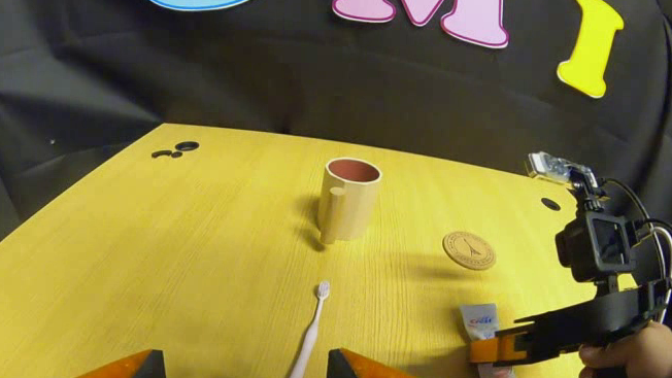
Which is farther away in this picture, the pale toothbrush located at 308,342 or the round cork coaster located at 469,250? Answer in a sentence.
The round cork coaster is further.
Estimate depth: the white toothpaste tube located at 478,316. Answer in a sentence.
The white toothpaste tube located at 478,316 sits about 36.2cm away.
How far into the scene is the beige cup located at 349,198, counting from the camera? Answer in a sentence.
The beige cup located at 349,198 sits about 43.3cm away.
What's the depth of the spot at 371,299 in this frame? Tell me briefly.
About 37.3cm from the camera.
What depth does the camera see the wooden table located at 169,265 at? Tell me briefly.
Depth: 35.7cm.
The spot at 514,149 is it farther from camera than the spot at 176,229?
Yes.
20cm: is the spot at 392,6 farther than that from the camera?
Yes.
